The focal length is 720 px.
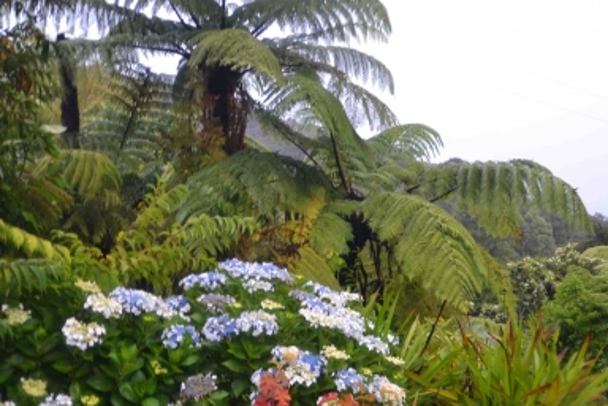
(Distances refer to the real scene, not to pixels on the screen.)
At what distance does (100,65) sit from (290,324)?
3.25 meters

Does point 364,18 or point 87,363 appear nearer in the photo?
point 87,363

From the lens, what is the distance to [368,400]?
2352 millimetres

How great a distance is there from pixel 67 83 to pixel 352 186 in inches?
85.2

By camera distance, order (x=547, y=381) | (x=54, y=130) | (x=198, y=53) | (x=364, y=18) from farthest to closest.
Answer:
(x=364, y=18), (x=198, y=53), (x=547, y=381), (x=54, y=130)

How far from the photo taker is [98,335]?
222 cm

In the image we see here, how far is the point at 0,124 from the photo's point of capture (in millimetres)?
2399

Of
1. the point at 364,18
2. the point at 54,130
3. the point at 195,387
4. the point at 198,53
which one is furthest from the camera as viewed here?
the point at 364,18

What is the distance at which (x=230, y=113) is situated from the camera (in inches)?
205

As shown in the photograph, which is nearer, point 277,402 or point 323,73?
point 277,402

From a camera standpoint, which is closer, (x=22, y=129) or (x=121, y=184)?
(x=22, y=129)

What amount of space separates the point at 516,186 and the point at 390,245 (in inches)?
36.6

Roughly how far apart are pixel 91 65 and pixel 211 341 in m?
3.28

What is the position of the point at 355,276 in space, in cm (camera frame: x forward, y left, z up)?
(492, -35, -50)

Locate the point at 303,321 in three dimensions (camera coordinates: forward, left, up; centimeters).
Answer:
(257, 0, -42)

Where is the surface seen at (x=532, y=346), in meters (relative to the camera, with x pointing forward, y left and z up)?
(3.23, -1.03, -0.64)

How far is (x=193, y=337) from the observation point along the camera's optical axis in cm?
234

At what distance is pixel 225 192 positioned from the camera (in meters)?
4.27

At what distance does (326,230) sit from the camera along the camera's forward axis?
163 inches

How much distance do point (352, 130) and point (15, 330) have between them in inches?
109

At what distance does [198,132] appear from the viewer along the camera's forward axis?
5.24m

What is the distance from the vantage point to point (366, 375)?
2463 millimetres

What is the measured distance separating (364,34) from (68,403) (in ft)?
13.3
